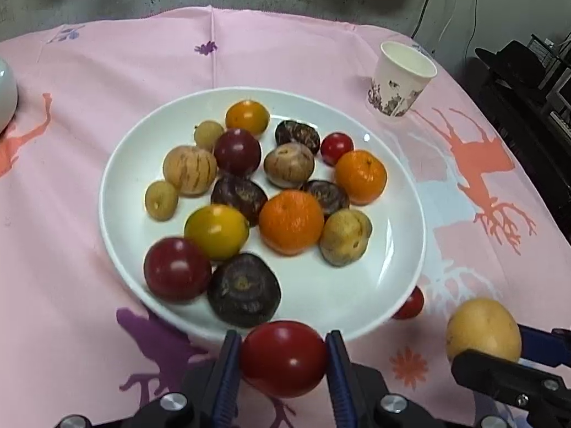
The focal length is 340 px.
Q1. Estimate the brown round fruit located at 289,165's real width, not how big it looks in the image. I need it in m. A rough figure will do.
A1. 0.04 m

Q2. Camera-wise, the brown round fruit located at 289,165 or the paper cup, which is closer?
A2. the brown round fruit

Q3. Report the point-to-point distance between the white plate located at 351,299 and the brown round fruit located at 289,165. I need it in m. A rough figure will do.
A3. 0.11 m

